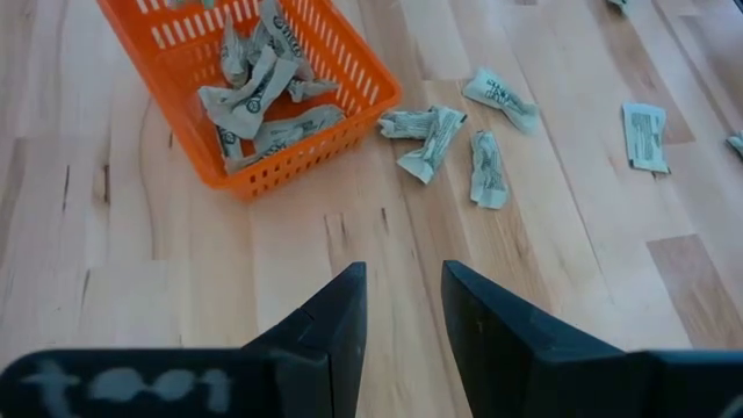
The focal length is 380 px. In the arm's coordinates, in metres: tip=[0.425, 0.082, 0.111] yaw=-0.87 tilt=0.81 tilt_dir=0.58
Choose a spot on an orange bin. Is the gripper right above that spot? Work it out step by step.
Orange bin: at (171, 38)
Going straight down, the gripper lands at: (369, 335)
Offset right in the picture ~ -0.137 m
Offset up in the picture ~ 0.184 m
Picture right, in the arm's axes = (cos(yaw), sin(yaw)) = (cos(-0.87), sin(-0.87)) = (0.645, -0.764)
Picture up, in the arm's axes = (-sin(yaw), cos(yaw)) = (0.764, 0.645)
Move = offset right * picture right + offset up * picture up = -0.137 * (0.645, -0.764) + 0.184 * (0.764, 0.645) = (0.052, 0.223) m
Target = tip + move = (0.425, 0.082) + (0.052, 0.223) = (0.477, 0.305) m
Length of the move = sqrt(0.052**2 + 0.223**2) = 0.229 m
Lined up (within 0.02 m)? 0.229 >= 0.02, so no
